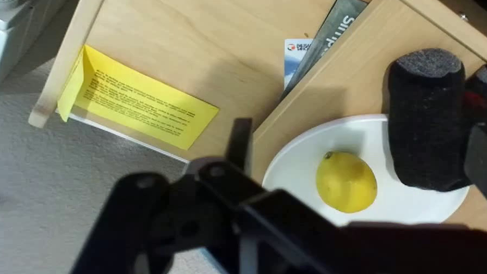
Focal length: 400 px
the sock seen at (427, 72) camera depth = 39.4 cm.
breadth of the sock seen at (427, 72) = 7.4 cm.
